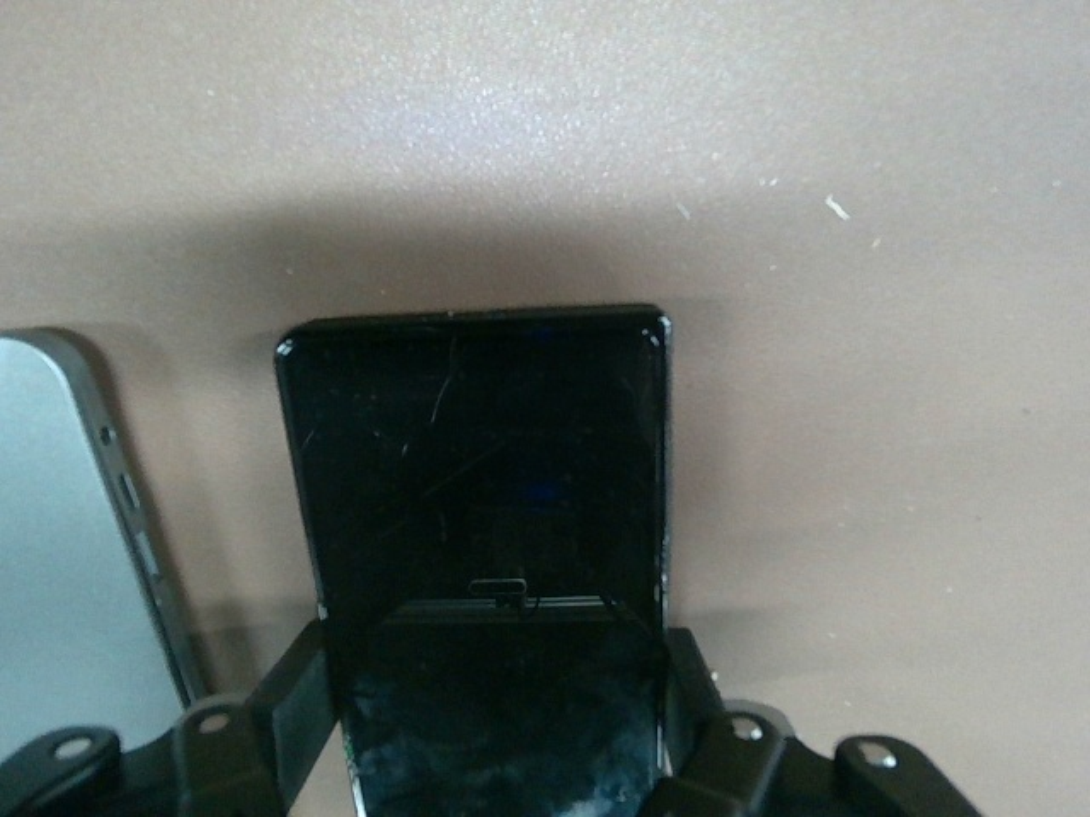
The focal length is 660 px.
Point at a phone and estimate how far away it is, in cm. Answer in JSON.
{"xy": [479, 455], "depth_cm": 12.1}
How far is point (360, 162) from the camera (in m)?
0.118
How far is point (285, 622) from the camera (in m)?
0.148
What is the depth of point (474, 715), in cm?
13.6
